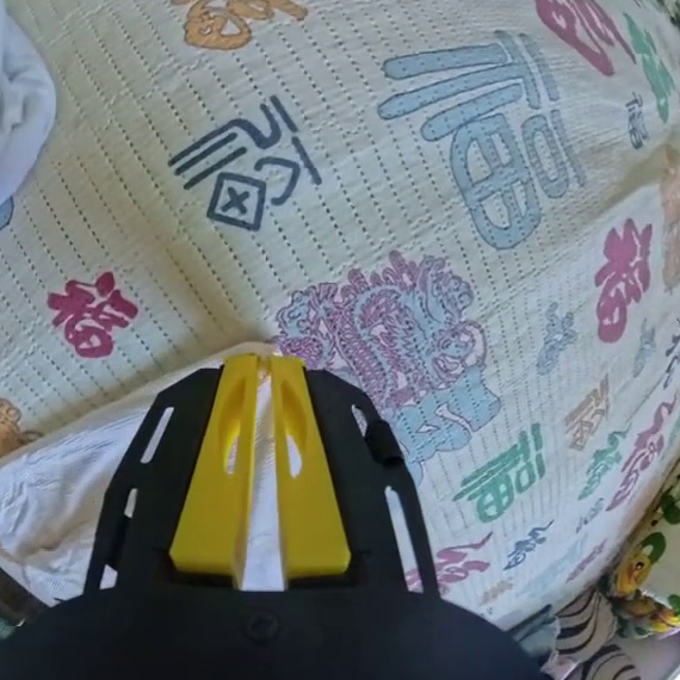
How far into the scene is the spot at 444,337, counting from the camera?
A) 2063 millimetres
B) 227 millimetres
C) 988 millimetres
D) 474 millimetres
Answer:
B
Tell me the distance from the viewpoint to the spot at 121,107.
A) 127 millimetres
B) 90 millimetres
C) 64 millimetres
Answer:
A
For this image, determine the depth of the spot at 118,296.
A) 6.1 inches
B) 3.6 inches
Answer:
A
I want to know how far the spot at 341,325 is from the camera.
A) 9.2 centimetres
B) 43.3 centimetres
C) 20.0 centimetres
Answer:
C
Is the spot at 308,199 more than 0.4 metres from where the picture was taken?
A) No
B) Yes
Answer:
A
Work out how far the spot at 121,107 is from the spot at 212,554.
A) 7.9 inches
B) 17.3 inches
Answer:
A
